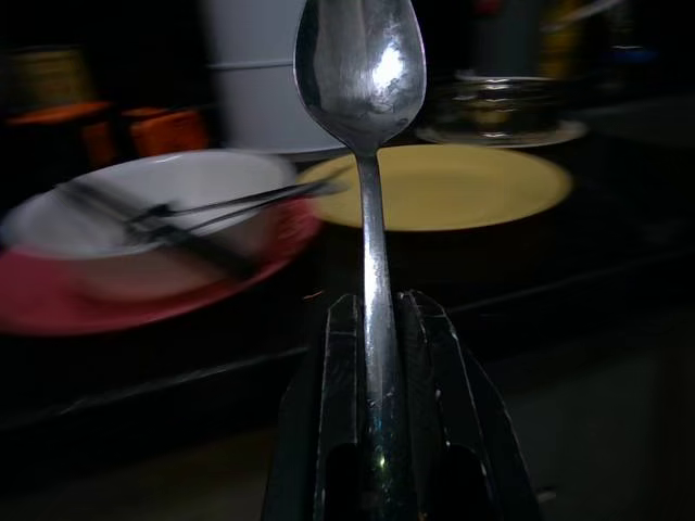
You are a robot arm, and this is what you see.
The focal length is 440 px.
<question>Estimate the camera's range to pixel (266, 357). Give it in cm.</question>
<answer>21.0 centimetres</answer>
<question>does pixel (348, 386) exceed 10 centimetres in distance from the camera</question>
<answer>Nope</answer>
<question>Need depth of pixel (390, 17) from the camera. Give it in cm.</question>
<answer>13.7 centimetres</answer>
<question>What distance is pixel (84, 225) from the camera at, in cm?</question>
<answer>25.8 centimetres</answer>
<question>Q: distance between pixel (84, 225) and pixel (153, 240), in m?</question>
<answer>0.075 metres</answer>
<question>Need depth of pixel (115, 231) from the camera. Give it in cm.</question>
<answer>25.5 centimetres</answer>
